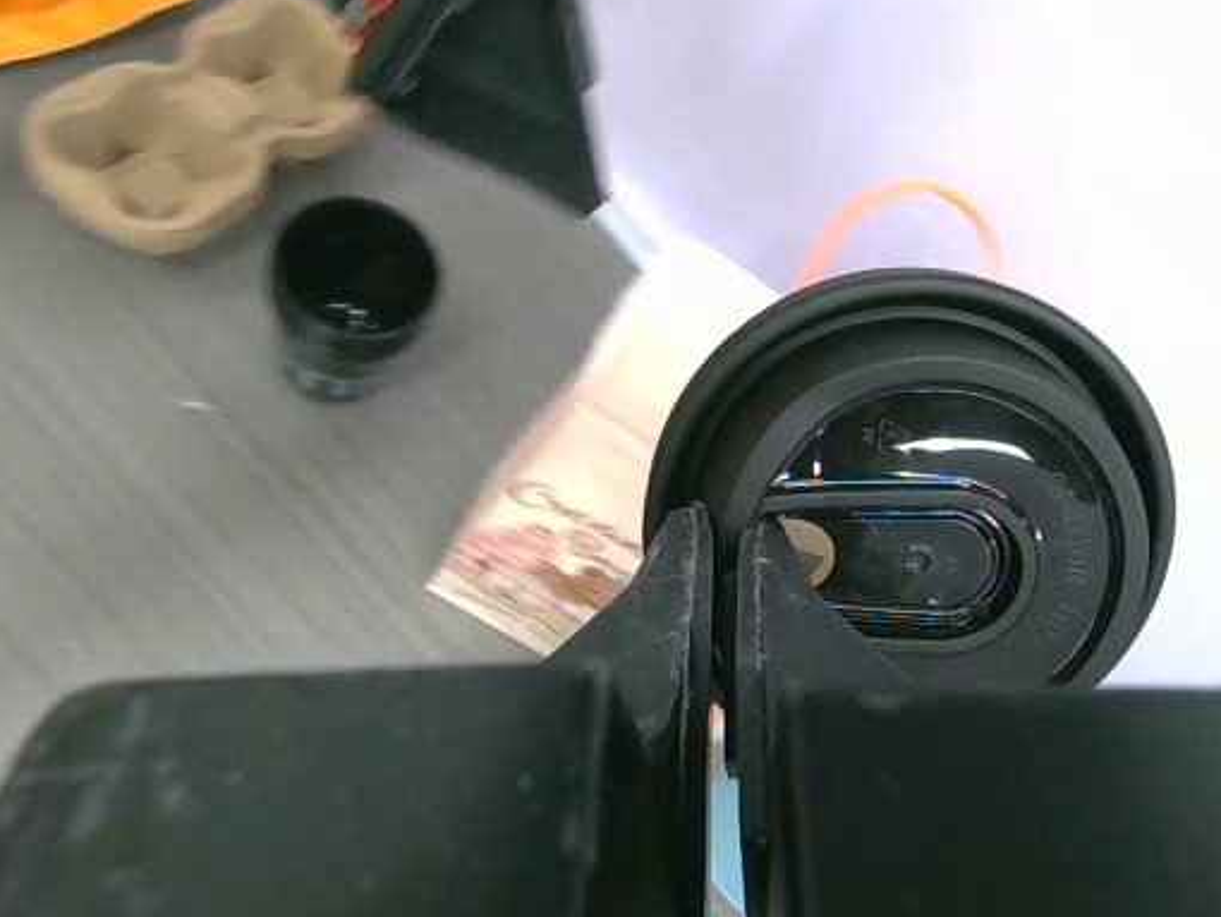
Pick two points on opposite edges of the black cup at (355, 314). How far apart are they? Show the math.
Actual size ≈ 12.3 cm
Edges: (355, 197), (355, 396)
Apparent size = 396 - 197 = 199 px
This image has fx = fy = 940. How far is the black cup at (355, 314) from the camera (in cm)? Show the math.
Distance from the camera = focal length · actual size / apparent size = 940 · 12.3 / 199 = 58.1 cm
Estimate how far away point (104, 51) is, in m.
0.608
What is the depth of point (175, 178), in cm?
57.6
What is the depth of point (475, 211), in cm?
70.4
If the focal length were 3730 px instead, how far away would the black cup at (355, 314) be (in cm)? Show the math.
Distance from the camera = focal length · actual size / apparent size = 3730 · 12.3 / 199 = 230.5 cm
